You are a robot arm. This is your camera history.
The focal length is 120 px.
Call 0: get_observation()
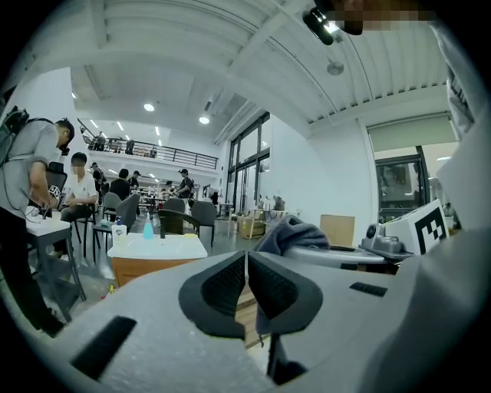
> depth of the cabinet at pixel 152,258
0.50 m
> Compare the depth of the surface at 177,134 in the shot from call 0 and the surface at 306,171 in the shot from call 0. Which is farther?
the surface at 177,134 in the shot from call 0
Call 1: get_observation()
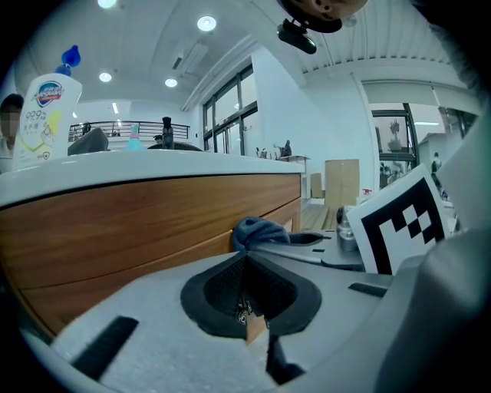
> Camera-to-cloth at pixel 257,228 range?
0.15 m
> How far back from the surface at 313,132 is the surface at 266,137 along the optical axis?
0.72 m
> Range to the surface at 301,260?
0.09 m
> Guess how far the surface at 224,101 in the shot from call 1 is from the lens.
3.79 m
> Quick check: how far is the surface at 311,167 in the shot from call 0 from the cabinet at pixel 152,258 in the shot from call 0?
2.69 m
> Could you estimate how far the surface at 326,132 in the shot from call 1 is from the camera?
1.73 m
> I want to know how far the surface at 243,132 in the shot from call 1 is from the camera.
3.46 m
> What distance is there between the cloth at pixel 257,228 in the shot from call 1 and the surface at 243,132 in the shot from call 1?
3.90 m
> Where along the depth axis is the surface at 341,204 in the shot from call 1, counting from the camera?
1.71 m
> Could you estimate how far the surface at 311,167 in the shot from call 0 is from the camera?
2.17 m
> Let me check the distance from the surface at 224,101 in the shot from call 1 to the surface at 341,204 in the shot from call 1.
5.01 m
